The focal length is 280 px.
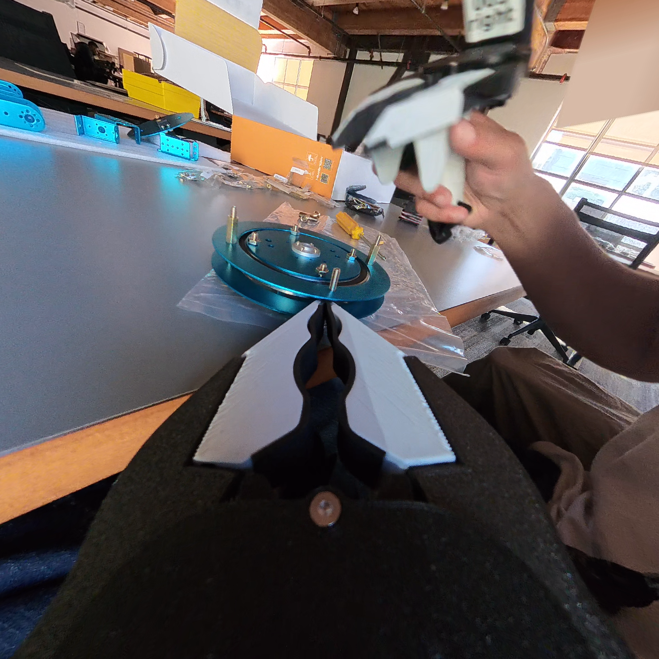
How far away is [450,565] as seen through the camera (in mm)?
45

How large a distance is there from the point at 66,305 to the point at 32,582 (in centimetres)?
10.7

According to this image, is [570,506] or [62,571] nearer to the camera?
[62,571]

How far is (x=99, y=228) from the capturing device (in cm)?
19.3

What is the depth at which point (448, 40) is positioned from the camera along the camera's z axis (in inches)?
190.18

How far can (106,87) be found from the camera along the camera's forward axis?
4.325ft

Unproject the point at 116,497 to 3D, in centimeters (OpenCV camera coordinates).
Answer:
(-4.4, 3.4, 5.7)

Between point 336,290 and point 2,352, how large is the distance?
0.135 m

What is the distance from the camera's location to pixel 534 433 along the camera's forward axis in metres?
0.352

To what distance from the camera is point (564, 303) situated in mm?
295

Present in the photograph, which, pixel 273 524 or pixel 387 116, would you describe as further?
pixel 387 116

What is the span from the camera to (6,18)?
1.354 metres

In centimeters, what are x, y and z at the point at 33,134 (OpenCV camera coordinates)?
(-34.5, -22.7, 32.2)

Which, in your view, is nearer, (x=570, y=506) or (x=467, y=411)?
(x=467, y=411)

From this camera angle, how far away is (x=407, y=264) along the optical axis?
1.072 ft

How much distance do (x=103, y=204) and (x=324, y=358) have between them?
0.231m

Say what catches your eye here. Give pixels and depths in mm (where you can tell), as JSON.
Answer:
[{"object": "crinkled clear plastic bag", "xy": [420, 321]}, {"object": "round blue anodised metal wheel", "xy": [299, 265], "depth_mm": 164}, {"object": "matte grey table", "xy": [89, 249], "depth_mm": 166}]

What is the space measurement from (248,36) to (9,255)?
1.533 meters
